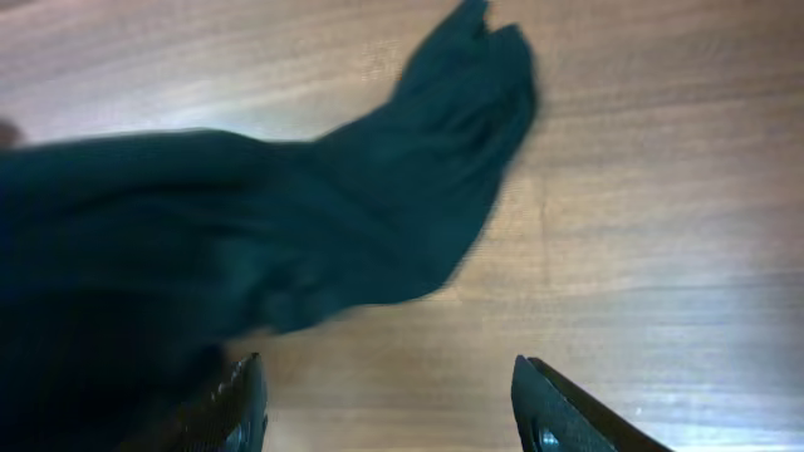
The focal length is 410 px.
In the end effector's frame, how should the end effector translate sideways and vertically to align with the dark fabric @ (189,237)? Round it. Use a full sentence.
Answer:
To center the dark fabric @ (189,237) on the tool axis, the gripper moves 19 centimeters left and 9 centimeters down.
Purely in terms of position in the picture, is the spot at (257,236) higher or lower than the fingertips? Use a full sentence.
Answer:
In the picture, the spot at (257,236) appears higher than the fingertips.
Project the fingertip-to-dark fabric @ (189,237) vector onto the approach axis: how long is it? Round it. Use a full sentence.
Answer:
Only counting the approach direction, the dark fabric @ (189,237) is forward of the fingertip plane by 25 centimeters.
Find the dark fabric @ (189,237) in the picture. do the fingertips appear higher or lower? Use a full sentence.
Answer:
The fingertips are lower in the picture.
